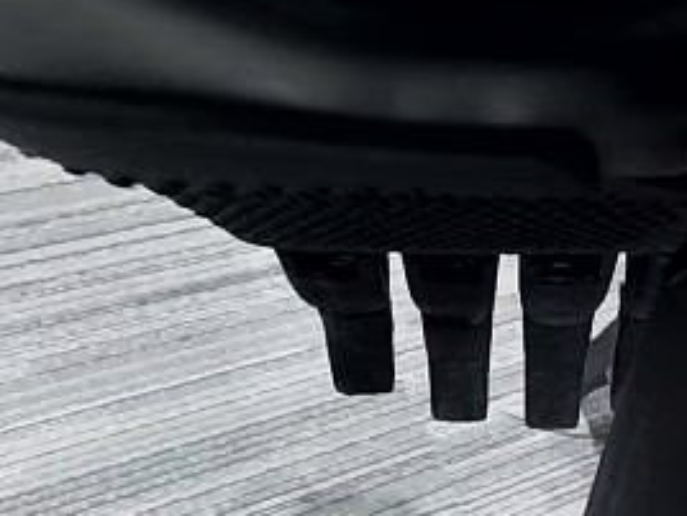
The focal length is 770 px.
viewer distance to pixel x=344, y=6 - 5.1 cm
measured distance pixel x=178, y=237 to pixel x=360, y=47 - 59.1 cm
Euclidean distance pixel x=344, y=6 to pixel x=196, y=347 - 56.8 cm
shallower of pixel x=132, y=258 and pixel x=598, y=78 - Pixel x=598, y=78
real distance pixel x=132, y=258 to pixel x=132, y=324 - 5.0 cm
depth reading for pixel x=132, y=324 - 60.6 cm
sensor-to-pixel x=360, y=47 distance - 5.3 cm
camera-to-pixel x=178, y=237 distance - 63.1 cm
